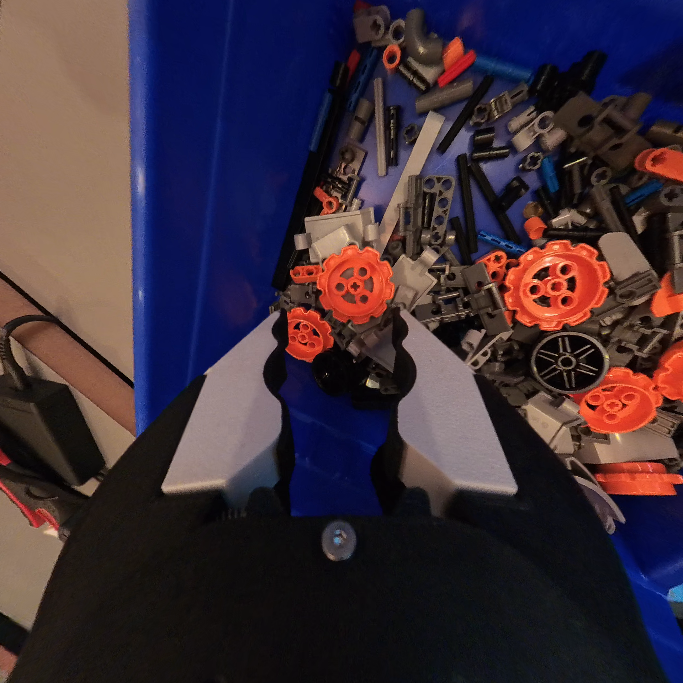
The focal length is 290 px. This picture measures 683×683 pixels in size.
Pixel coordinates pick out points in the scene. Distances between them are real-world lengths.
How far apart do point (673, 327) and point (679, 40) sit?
114 mm

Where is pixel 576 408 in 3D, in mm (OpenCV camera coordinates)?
(117, 33, 142)

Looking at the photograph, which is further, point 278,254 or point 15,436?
point 15,436

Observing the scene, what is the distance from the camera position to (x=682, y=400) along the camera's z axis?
142 millimetres

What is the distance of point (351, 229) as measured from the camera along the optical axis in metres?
0.153

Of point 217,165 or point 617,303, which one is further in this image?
point 617,303

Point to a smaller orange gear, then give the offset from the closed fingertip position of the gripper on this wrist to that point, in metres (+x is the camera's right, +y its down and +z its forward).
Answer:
(306, 340), offset (-0.023, 0.015, 0.036)

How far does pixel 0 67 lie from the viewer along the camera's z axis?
178 mm

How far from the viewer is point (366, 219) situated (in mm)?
145

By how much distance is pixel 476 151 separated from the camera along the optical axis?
13.3 cm

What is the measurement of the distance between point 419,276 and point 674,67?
4.12 inches

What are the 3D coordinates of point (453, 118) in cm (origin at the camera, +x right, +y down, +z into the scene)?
(5.3, -10.5, 13.5)

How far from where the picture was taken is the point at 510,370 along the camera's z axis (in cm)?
16.3

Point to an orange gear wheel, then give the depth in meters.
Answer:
[354,284], 0.154 meters

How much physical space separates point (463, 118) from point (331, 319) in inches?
4.66

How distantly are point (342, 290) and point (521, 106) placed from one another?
11.3 centimetres

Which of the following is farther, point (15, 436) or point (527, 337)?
point (15, 436)

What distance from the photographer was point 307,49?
0.108m

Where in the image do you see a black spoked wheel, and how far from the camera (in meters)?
(569, 360), 0.142 meters

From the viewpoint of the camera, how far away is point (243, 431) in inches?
2.89
